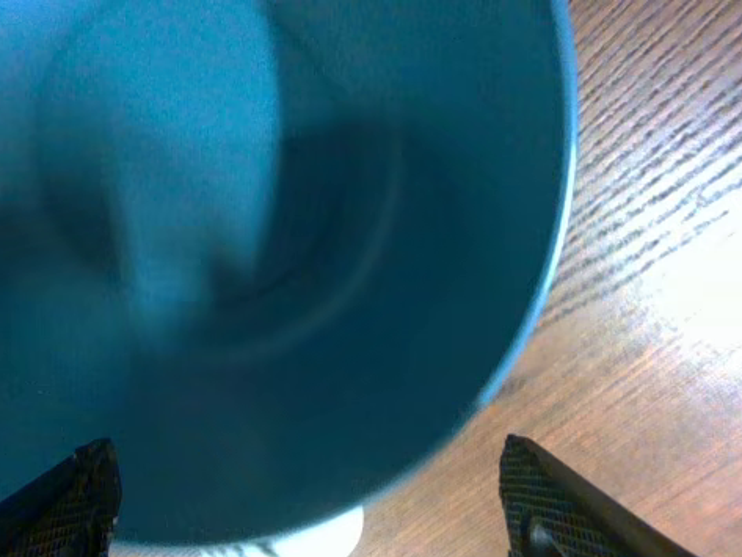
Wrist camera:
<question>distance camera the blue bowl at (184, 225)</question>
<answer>roughly 16.0 centimetres</answer>
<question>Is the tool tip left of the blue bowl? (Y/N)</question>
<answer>N</answer>
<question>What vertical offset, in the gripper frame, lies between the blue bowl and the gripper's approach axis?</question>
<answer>2.0 centimetres up</answer>
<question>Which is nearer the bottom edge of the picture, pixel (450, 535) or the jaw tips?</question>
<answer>pixel (450, 535)</answer>
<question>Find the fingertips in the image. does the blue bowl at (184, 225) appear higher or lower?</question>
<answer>higher</answer>
